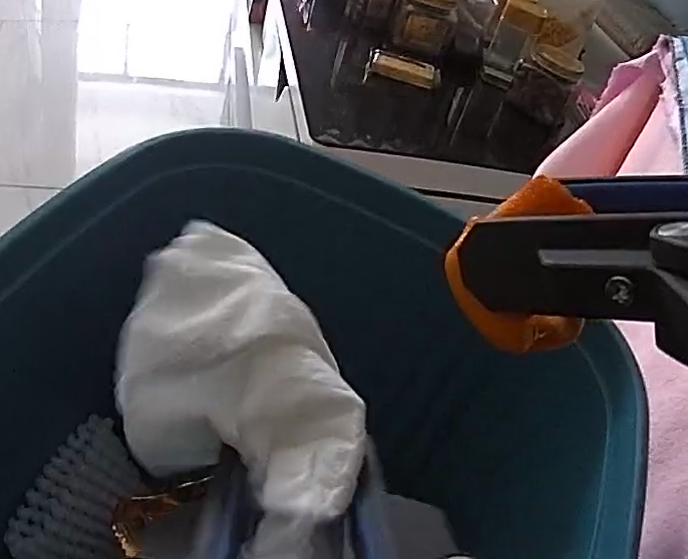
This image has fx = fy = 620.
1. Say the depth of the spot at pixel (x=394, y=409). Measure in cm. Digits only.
24.8
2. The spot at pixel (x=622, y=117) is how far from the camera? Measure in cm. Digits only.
39.7
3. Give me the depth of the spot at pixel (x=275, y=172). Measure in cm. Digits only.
21.5
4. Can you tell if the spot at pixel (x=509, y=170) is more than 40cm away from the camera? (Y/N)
Y
